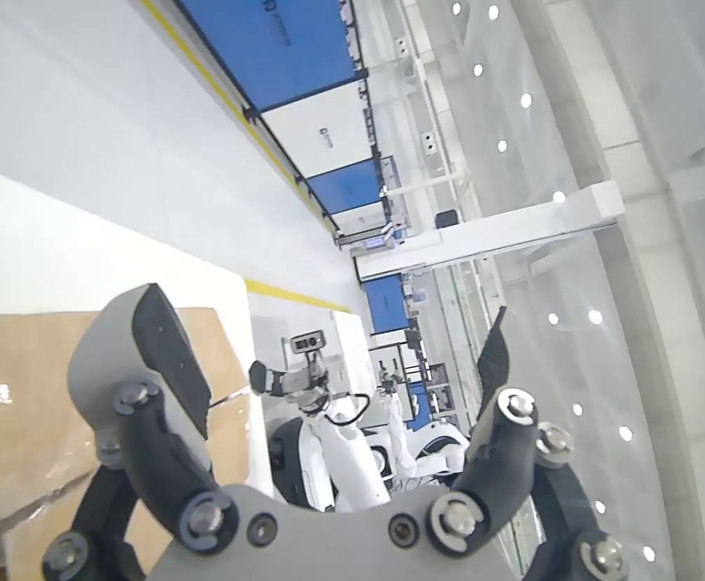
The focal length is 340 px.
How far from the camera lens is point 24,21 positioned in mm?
1022

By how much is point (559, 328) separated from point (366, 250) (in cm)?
382.9

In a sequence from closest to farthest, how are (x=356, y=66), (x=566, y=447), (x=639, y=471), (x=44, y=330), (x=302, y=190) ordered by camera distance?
(x=566, y=447), (x=44, y=330), (x=356, y=66), (x=302, y=190), (x=639, y=471)

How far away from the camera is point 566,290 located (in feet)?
20.39

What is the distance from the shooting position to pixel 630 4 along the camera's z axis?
4403mm

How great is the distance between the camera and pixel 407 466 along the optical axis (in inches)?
70.10

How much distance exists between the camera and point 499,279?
687.0 centimetres

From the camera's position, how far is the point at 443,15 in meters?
6.44

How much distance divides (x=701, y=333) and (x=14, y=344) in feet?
24.74

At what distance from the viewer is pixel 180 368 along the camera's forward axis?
3.72 inches

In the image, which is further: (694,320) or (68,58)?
(694,320)

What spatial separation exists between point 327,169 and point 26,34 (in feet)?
11.24

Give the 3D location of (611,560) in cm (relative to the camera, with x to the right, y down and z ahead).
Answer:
(5.0, 5.2, 6.1)

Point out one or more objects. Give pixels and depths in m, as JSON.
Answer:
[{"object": "box", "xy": [17, 414], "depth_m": 0.188}]

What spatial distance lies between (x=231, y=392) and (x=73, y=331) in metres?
0.20

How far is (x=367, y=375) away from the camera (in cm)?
218.6

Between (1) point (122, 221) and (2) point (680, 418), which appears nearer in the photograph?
(1) point (122, 221)

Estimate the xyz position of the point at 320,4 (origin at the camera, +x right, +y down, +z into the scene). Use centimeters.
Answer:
(-21.6, -191.4, 217.7)
